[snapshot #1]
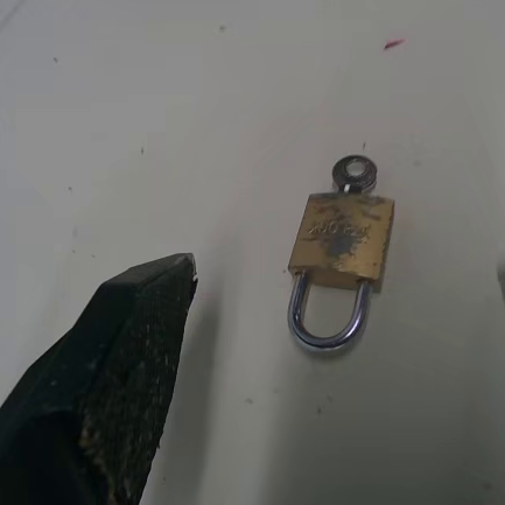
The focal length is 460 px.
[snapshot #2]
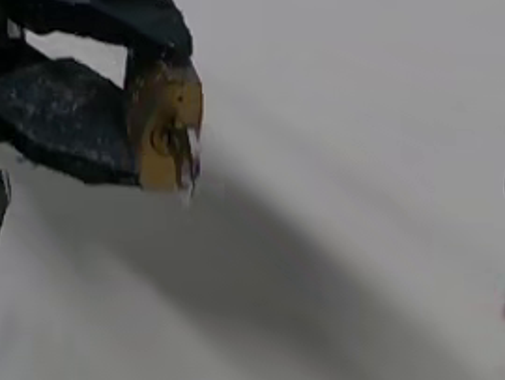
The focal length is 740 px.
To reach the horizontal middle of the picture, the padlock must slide right.
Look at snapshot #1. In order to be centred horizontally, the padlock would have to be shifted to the left.
